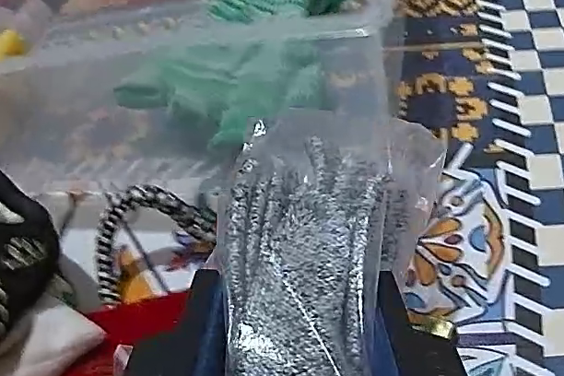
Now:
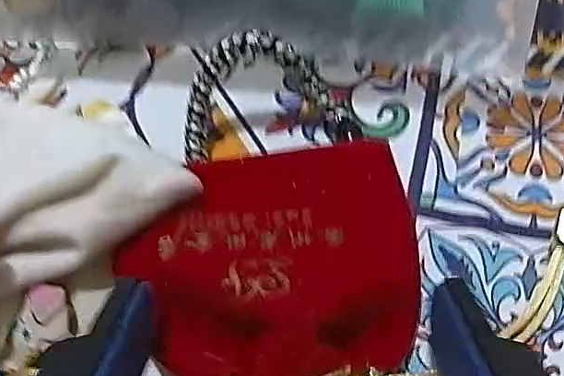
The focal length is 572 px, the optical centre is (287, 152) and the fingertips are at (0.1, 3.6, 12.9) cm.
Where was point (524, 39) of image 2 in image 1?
[388, 152]
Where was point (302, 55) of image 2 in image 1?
[185, 200]
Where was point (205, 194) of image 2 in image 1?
[108, 341]
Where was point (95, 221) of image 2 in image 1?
[22, 373]
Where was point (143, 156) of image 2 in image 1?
[53, 312]
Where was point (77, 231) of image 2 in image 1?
out of view
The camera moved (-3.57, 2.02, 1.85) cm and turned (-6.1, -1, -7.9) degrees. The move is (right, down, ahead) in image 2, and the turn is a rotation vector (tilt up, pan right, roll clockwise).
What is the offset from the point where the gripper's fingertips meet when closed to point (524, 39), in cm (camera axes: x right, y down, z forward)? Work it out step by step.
In image 1: (388, 152)
Lens distortion: too large to triangulate
Depth ≈ 15.9 cm
Right of the camera ≈ 7.1 cm
Down from the camera ≈ -3.4 cm
From the fingertips = (right, down, depth) − fingertips = (7.1, -3.4, 15.9) − (0.1, 3.6, 12.9) = (7.0, -7.0, 3.0) cm
Between the fingers? no
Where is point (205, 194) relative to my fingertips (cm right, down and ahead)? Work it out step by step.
In image 1: (108, 341)
Lens distortion: too large to triangulate
Depth ≈ 13.9 cm
Right of the camera = (x − centre x) × depth ÷ focal length = (205 − 287) × 13.9 ÷ 572 = -2.0 cm
Down from the camera = (y − centre y) × depth ÷ focal length = (194 − 152) × 13.9 ÷ 572 = 1.0 cm
From the fingertips = (right, down, depth) − fingertips = (-2.0, 1.0, 13.9) − (0.1, 3.6, 12.9) = (-2.1, -2.6, 1.0) cm
Between the fingers? no
